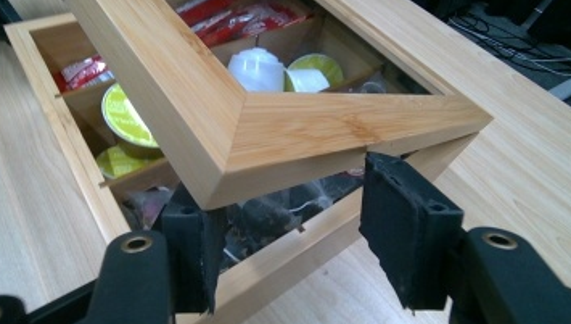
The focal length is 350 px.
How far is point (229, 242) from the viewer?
16.8 cm

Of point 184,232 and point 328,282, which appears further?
point 328,282

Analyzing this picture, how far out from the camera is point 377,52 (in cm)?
26.7

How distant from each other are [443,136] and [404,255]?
0.137 m

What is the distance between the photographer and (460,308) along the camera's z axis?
7.1cm

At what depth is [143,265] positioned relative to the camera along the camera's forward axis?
0.060m

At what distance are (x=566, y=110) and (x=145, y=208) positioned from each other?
45.6cm

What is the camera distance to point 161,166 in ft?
0.593

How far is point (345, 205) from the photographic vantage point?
7.26 inches

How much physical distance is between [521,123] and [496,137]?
0.155ft

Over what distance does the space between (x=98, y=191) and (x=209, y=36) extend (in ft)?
0.472

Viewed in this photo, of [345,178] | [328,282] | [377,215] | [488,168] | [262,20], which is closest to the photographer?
[377,215]

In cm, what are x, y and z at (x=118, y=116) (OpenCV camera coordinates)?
(-9.4, -2.5, 19.0)

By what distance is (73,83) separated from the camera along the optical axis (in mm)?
240

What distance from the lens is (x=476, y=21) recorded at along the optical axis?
188.5 centimetres

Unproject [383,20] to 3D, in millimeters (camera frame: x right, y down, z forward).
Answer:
(125, -182, 451)

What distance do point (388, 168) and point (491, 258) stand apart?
0.033 meters

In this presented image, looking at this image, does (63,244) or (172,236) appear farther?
(63,244)

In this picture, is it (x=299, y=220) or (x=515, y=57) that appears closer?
(x=299, y=220)

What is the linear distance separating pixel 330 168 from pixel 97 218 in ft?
0.367

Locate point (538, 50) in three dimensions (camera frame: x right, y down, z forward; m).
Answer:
(1.265, -0.559, 1.811)

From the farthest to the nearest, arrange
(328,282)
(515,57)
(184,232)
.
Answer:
(515,57)
(328,282)
(184,232)

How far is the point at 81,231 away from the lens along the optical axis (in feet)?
0.726
